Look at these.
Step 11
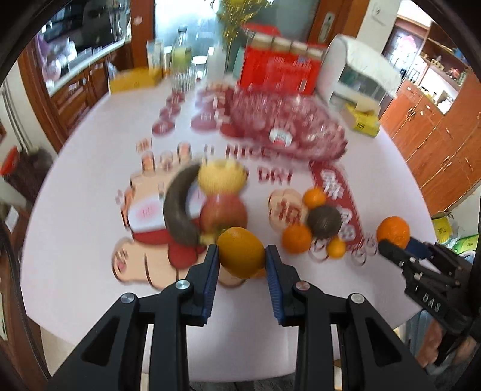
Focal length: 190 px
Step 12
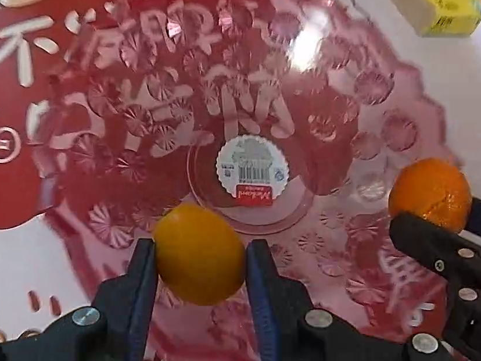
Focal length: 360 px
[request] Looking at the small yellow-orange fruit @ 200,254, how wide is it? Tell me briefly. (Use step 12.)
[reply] Around 3.6 centimeters across.
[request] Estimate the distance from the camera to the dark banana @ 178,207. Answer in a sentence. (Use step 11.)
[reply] The camera is 24.9 centimeters from the dark banana @ 178,207.
